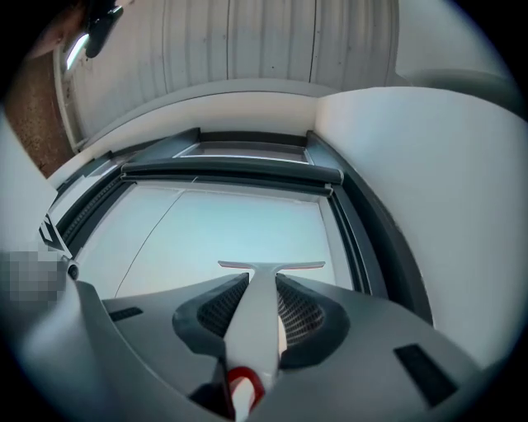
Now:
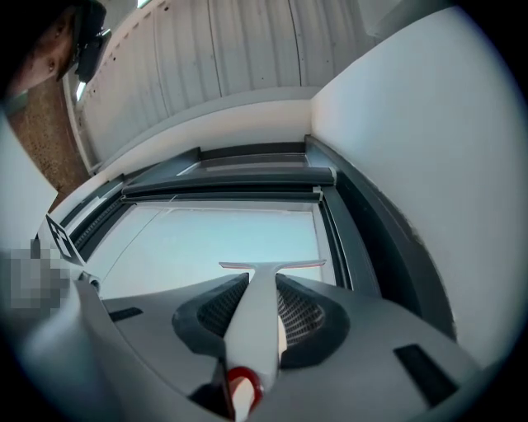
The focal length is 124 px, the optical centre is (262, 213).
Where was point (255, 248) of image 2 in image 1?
[276, 230]
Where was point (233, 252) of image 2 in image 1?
[258, 233]
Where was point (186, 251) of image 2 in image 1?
[209, 233]
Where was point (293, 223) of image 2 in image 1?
[304, 212]
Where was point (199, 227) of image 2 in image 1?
[217, 210]
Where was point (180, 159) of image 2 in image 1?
[179, 139]
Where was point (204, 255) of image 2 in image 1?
[230, 236]
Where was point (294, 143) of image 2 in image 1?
[296, 137]
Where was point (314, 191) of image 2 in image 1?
[326, 187]
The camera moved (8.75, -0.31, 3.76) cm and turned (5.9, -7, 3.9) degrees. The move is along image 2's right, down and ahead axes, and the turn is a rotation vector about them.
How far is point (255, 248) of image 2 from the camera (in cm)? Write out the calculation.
Same point in image 1: (276, 230)
Lens distortion: small
With the camera's turn undone = (276, 230) rotated by (-5.9, 7, -3.9) degrees = (294, 242)
Shift in x = 294 - 255 = 39 px
Pixels from centre = 294 - 262 = 32 px
Depth = (focal length * move right - pixels from centre * move ahead) / shift = (124 * 8.75 - 32 * 3.76) / 39 = (1085 - 120.32) / 39 = 964.68 / 39 = 24.7 cm
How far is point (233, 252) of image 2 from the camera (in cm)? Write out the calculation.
Same point in image 1: (258, 233)
Lens distortion: small
With the camera's turn undone = (258, 233) rotated by (-5.9, 7, -3.9) degrees = (275, 246)
Shift in x = 275 - 233 = 42 px
Pixels from centre = 275 - 262 = 13 px
Depth = (focal length * move right - pixels from centre * move ahead) / shift = (124 * 8.75 - 13 * 3.76) / 42 = (1085 - 48.88) / 42 = 1036.12 / 42 = 24.7 cm
